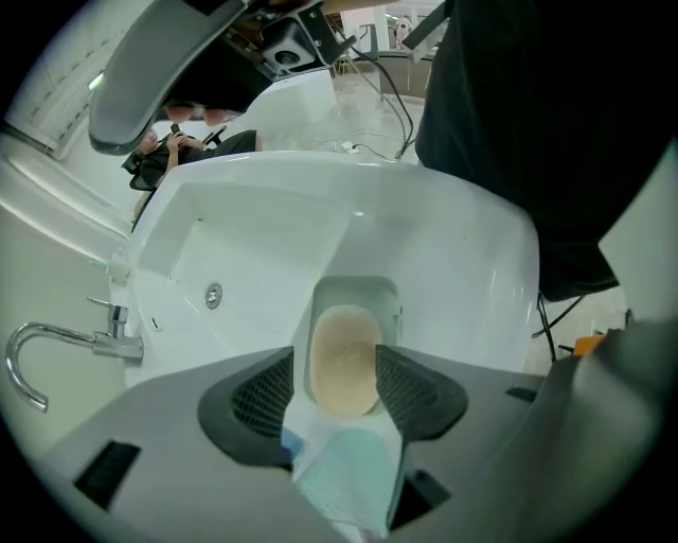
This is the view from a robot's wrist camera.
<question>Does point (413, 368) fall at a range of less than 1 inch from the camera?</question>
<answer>nope</answer>
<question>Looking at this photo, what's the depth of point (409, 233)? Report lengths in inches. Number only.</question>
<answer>5.8</answer>
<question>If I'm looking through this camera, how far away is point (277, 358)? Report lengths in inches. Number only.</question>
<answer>3.0</answer>
